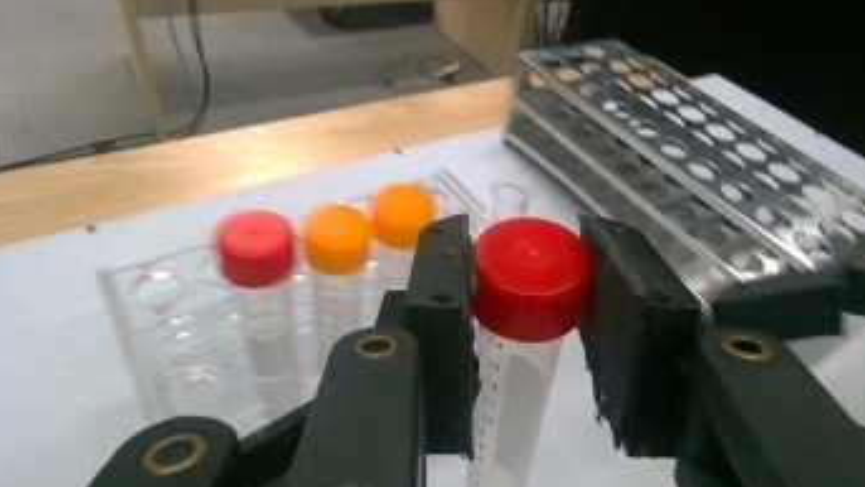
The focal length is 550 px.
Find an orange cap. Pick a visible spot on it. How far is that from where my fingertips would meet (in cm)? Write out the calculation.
Where the fingertips would meet: pixel (517, 264), depth ≈ 11.2 cm
Orange cap: pixel (404, 203), depth ≈ 17.4 cm
Ahead = object depth - fingertip depth = 17.4 - 11.2 = 6.2 cm
Right of the fingertips ≈ -3.0 cm
Down from the fingertips ≈ -1.8 cm
Distance = √(ahead² + right² + down²) = √(6.2² + (-3.0)² + (-1.8)²) = 7.1 cm
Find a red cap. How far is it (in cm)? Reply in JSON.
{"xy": [533, 261], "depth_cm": 10.4}
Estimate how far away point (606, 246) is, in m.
0.099
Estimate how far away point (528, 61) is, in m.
0.384
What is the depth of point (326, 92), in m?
1.836
